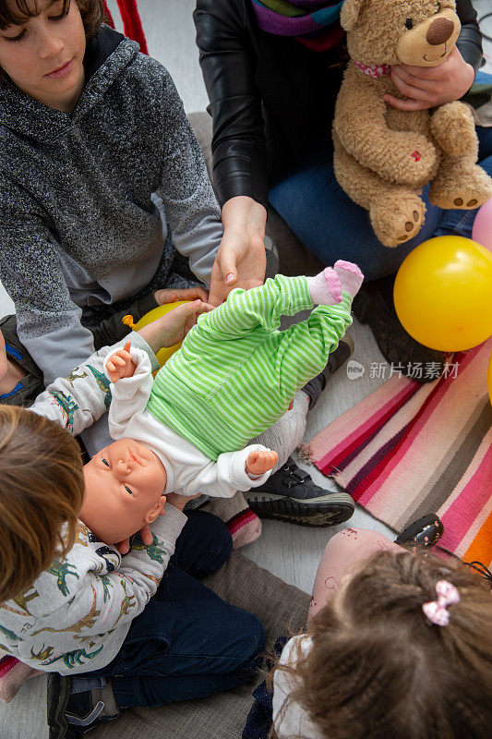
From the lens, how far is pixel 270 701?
740mm

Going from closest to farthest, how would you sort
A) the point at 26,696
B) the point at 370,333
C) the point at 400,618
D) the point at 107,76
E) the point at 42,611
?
the point at 400,618 < the point at 42,611 < the point at 107,76 < the point at 26,696 < the point at 370,333

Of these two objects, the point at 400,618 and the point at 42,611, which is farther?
the point at 42,611

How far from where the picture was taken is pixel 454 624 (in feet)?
1.70

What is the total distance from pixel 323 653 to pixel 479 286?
29.8 inches

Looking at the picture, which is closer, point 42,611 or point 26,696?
point 42,611

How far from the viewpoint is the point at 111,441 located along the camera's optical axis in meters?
0.97

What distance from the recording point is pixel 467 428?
123cm

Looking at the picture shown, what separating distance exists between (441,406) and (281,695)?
80cm

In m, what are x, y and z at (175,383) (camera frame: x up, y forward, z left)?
(-0.02, 0.89, 0.12)

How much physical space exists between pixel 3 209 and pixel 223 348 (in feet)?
1.48

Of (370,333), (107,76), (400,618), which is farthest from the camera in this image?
(370,333)

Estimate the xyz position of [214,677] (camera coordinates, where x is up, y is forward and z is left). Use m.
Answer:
(-0.52, 0.88, 0.05)

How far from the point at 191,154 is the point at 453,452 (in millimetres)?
865

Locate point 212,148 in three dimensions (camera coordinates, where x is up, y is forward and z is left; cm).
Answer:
(49, 115, 7)

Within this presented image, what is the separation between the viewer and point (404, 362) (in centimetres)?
129

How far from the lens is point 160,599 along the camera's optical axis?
915 mm

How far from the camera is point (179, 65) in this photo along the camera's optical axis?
1.77m

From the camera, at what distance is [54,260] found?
3.16 ft

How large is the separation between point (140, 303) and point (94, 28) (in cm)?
52

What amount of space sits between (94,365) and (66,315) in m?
0.12

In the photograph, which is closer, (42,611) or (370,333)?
(42,611)

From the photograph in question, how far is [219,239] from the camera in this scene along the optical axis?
3.51 ft
